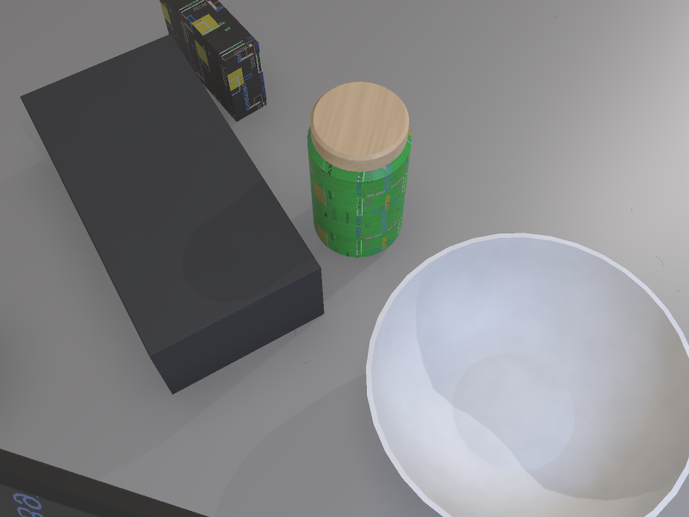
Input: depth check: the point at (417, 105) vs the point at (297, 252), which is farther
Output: the point at (417, 105)
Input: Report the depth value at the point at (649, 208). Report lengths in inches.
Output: 22.6 inches
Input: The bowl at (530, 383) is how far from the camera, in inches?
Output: 20.0 inches
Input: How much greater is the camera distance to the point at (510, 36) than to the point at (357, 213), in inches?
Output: 6.1 inches
